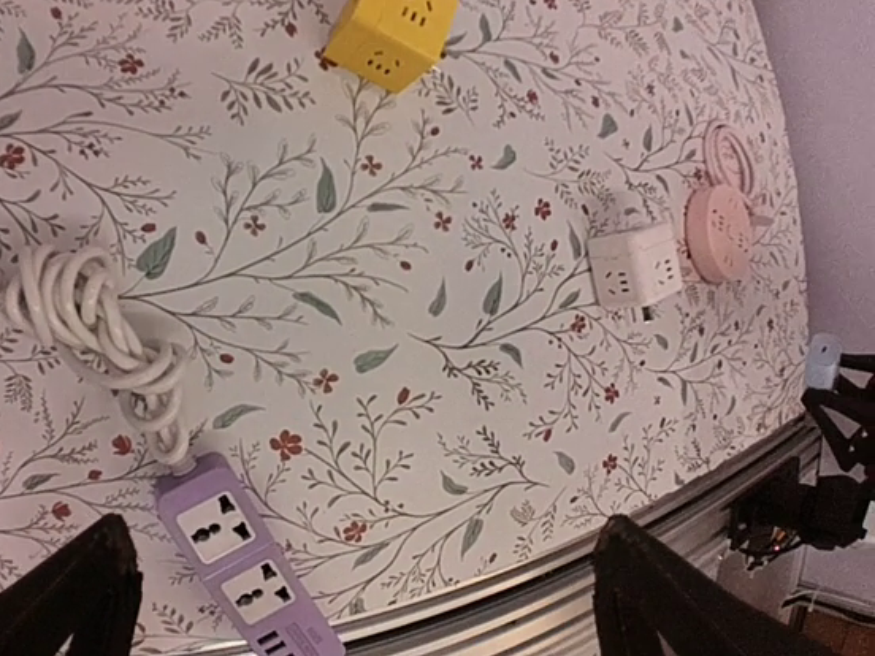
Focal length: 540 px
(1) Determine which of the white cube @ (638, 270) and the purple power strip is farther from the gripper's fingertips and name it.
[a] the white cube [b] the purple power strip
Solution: a
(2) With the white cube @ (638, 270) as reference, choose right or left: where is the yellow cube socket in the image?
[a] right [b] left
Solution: b
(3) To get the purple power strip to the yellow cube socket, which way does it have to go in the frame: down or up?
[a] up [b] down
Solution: a
